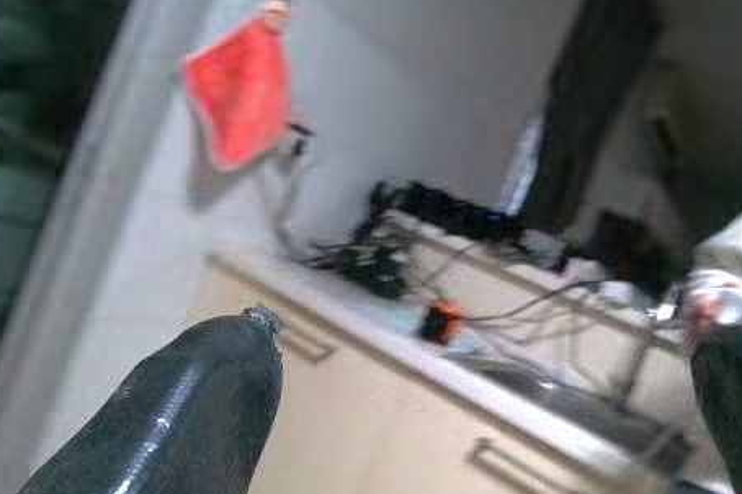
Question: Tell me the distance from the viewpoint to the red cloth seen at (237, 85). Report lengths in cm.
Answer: Approx. 113.2 centimetres.

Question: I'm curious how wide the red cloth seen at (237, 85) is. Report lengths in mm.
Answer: Approx. 174 millimetres.

